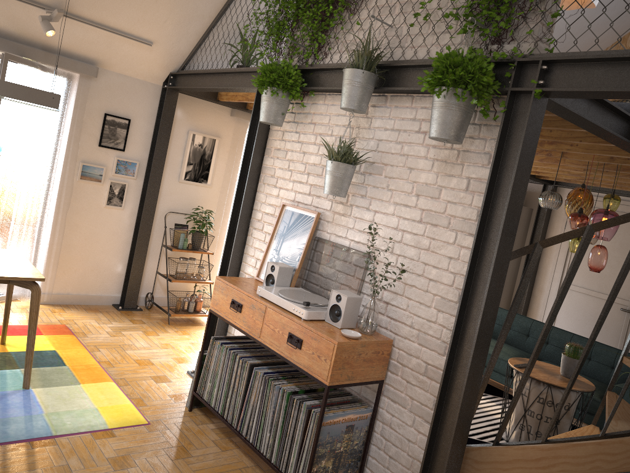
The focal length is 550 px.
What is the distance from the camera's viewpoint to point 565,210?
4663mm

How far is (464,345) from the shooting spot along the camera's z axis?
8.79 ft

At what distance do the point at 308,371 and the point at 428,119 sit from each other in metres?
1.54

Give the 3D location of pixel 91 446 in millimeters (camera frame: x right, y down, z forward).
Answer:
(-1265, 1319, 3083)

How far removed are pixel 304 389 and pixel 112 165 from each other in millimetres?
3479

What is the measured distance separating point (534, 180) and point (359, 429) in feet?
16.5

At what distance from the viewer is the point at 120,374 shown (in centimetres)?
412

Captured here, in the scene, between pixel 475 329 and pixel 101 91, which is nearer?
pixel 475 329

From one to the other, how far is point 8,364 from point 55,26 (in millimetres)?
2856

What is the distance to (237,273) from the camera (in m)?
4.33

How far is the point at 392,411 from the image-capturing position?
3.01 meters

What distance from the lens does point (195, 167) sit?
609 centimetres

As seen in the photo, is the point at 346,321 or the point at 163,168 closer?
the point at 346,321

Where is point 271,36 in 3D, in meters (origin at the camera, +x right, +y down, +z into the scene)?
(-0.33, -1.34, 4.12)

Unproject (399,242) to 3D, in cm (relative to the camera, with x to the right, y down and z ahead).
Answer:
(49, 17, 313)

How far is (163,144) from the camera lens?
5654mm

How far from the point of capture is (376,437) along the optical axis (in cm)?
307

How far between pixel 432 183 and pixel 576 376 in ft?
3.87

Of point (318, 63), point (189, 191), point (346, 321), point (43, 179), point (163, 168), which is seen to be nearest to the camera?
point (346, 321)

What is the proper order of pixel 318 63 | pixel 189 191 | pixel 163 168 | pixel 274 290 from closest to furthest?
pixel 274 290, pixel 318 63, pixel 163 168, pixel 189 191

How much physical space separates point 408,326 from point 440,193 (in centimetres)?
75

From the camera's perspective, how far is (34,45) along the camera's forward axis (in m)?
4.89

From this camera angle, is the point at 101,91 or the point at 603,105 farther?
the point at 101,91
